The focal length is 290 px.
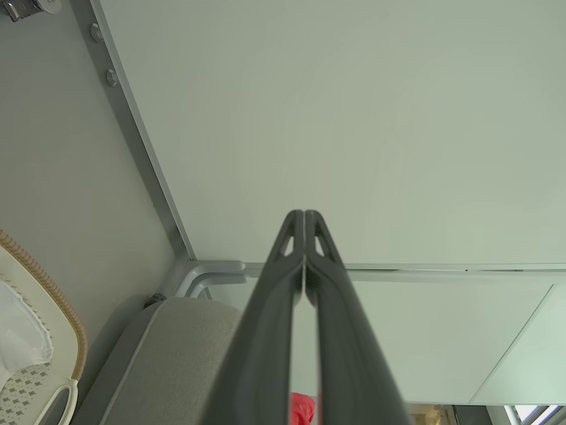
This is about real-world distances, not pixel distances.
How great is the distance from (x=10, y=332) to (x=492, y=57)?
0.877 m

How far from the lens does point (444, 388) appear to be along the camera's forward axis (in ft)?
3.831

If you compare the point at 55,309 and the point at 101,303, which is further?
the point at 101,303

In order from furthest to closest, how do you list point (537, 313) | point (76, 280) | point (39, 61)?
point (537, 313)
point (76, 280)
point (39, 61)

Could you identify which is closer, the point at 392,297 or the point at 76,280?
the point at 76,280

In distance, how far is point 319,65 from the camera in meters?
0.540

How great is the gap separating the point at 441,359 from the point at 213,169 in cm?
104.6

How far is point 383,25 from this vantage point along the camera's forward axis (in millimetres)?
484

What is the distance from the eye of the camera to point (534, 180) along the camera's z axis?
60.6 centimetres

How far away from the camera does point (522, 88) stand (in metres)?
0.504

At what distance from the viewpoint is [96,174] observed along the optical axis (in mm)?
636

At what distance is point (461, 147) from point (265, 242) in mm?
540

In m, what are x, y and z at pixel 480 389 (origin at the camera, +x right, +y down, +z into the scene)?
(0.797, 0.718, 1.119)

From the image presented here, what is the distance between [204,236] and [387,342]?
2.384 ft

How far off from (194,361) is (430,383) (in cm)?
103.6

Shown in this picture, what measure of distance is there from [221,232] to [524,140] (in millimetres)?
751

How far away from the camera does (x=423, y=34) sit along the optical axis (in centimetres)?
48.2

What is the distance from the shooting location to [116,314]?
27.39 inches

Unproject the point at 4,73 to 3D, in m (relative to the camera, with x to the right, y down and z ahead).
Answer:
(-0.442, -0.220, 0.441)

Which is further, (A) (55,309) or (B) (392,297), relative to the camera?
(B) (392,297)

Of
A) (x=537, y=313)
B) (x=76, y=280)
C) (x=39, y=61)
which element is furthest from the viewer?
(x=537, y=313)

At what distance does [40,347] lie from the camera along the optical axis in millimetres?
418

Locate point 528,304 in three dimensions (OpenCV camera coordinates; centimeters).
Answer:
(73.9, 27.9, 82.3)
